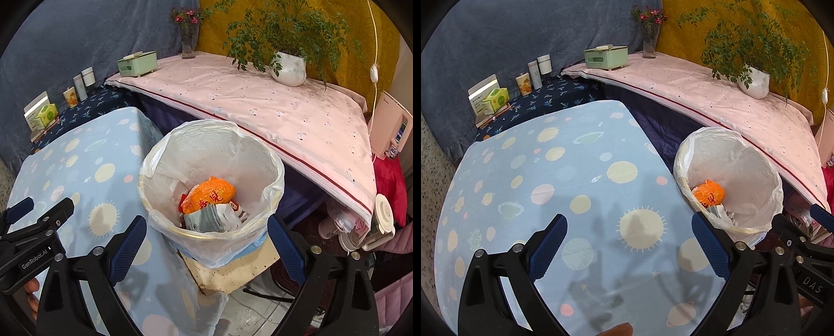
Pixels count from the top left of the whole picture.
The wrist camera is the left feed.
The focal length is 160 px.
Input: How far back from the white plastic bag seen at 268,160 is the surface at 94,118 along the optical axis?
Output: About 356 mm
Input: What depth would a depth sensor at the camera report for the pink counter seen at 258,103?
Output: About 381 mm
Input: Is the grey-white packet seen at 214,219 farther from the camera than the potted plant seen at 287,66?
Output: No
